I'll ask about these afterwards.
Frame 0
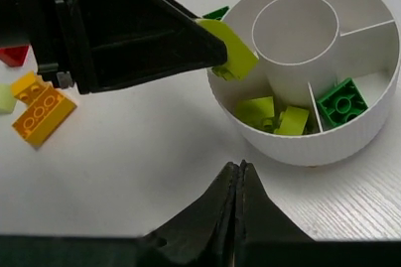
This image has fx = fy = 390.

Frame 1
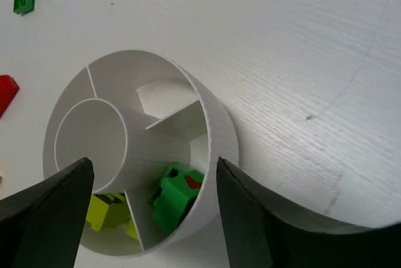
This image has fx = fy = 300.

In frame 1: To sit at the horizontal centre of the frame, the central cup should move right.
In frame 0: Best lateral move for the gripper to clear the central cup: left.
